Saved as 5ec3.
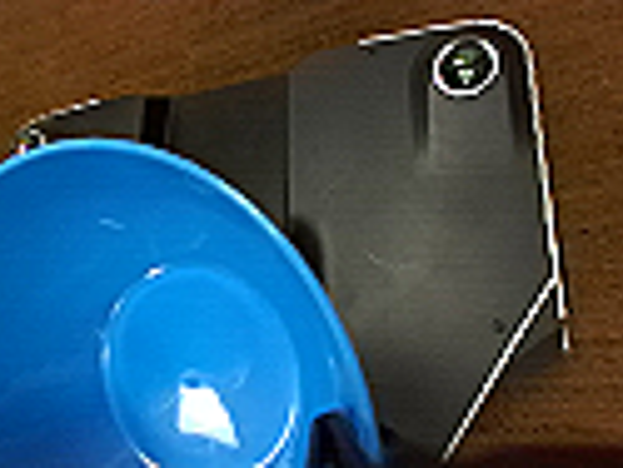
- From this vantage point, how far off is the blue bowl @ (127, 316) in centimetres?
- It's roughly 18.8 centimeters from the lens.
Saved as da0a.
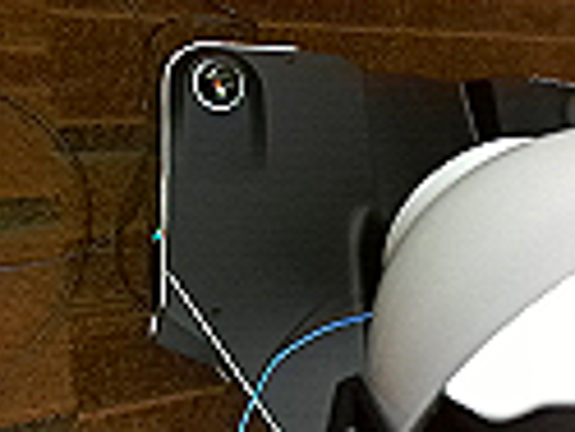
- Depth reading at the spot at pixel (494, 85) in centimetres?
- 55.1 centimeters or so.
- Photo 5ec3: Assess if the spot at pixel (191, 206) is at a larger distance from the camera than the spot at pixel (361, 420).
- Yes.
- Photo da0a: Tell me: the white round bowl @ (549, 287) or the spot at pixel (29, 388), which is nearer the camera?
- The white round bowl @ (549, 287), it seems.
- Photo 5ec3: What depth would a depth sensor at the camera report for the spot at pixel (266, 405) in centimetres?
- Somewhere near 16.8 centimeters.
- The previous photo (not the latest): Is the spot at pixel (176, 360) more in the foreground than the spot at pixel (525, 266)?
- Yes.
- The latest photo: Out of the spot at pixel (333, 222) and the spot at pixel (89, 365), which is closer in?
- Closer: the spot at pixel (333, 222)
